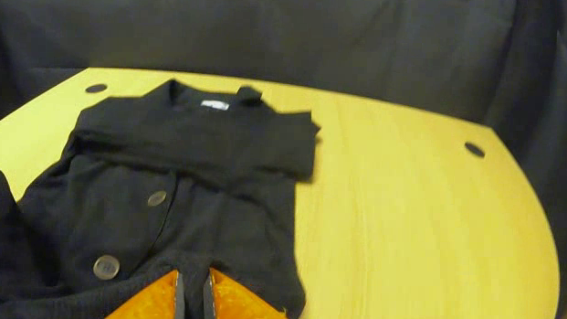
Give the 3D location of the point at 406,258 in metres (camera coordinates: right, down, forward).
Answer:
(0.155, 0.122, 0.318)

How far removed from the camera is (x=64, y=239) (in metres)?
0.232

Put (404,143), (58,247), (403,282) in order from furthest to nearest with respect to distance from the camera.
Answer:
(404,143)
(403,282)
(58,247)

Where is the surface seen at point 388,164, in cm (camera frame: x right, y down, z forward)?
(17.5, 0.6, 47.5)

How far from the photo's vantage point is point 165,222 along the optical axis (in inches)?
11.34

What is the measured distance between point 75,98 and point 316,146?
20.07 inches

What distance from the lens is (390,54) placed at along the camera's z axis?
2.156ft

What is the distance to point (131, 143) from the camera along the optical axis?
1.201ft

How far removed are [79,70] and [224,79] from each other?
1.506 ft

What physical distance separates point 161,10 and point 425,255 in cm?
76.7

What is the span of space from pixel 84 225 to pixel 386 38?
72.0 cm

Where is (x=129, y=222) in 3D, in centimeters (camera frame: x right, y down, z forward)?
(-15.5, 7.4, 27.3)

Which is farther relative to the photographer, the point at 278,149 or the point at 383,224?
the point at 278,149

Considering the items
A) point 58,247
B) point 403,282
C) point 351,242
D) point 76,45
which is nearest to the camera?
point 58,247

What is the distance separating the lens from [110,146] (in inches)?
14.06

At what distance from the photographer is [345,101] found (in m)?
0.662

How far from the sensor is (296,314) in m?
0.233

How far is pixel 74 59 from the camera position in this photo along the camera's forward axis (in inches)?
27.06

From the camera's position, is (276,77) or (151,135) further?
(276,77)

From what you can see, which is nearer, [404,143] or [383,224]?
[383,224]

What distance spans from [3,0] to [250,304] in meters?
1.157

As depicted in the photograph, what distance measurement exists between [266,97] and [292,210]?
0.354m

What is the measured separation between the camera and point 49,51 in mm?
663
